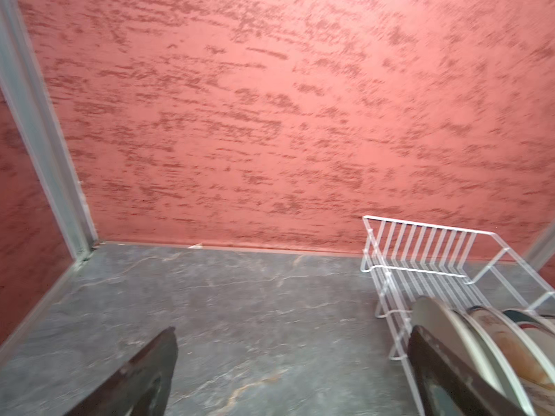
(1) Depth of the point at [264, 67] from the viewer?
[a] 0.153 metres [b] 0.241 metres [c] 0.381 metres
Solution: c
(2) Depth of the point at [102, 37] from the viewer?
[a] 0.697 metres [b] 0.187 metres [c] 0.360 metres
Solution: c
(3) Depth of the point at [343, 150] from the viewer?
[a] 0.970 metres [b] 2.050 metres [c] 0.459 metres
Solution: c
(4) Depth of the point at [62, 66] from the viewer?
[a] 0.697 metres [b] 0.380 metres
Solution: b
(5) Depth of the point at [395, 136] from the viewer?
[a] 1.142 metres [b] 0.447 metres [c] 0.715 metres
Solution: b
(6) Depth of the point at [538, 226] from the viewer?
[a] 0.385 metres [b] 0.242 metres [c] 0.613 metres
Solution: c
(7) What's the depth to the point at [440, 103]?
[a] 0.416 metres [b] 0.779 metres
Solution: a
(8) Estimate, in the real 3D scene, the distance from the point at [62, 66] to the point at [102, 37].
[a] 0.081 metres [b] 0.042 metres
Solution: a
